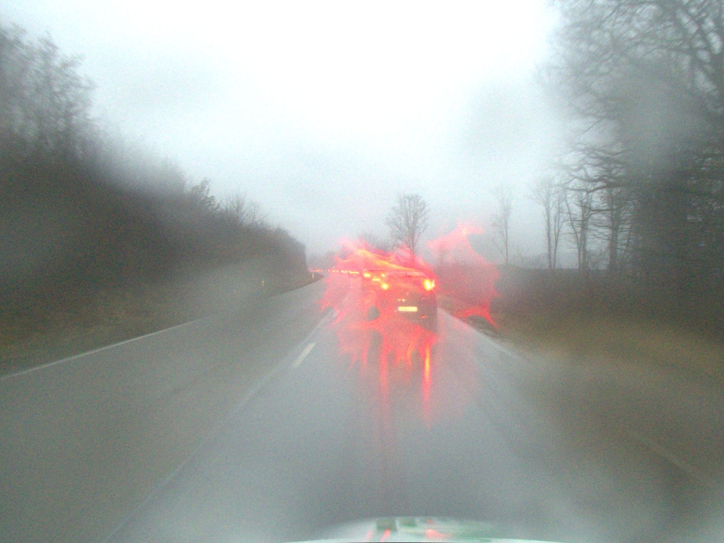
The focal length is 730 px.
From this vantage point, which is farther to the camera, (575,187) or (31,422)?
(575,187)

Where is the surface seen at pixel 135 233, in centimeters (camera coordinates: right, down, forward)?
(-954, -154, 3134)

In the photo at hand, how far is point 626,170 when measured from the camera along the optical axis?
77.7ft

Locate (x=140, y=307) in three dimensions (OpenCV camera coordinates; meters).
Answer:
(-7.98, 1.24, 26.75)

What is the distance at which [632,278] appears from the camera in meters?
23.0

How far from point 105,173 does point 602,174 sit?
58.2 feet

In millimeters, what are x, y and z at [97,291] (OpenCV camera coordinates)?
(-8962, 632, 25208)

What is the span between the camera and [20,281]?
20.4 m

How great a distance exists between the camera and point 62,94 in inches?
957

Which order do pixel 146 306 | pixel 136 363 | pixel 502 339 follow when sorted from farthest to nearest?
pixel 146 306, pixel 502 339, pixel 136 363

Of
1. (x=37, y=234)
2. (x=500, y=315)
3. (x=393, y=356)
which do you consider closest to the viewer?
(x=393, y=356)

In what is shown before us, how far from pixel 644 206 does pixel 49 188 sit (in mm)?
18515

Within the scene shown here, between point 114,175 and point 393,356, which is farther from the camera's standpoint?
point 114,175

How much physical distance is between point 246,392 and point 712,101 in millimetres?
19766

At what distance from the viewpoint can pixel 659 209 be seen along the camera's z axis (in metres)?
22.6

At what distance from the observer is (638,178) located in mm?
25115

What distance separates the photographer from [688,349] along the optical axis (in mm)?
16647

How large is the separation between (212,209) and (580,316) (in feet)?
100

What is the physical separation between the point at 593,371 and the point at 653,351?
33.5 feet

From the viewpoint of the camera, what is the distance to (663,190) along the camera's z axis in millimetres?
23192

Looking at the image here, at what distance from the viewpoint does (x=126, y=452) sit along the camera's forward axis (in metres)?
6.26

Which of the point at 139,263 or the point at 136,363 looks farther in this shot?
the point at 139,263

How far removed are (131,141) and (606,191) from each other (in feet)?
69.4
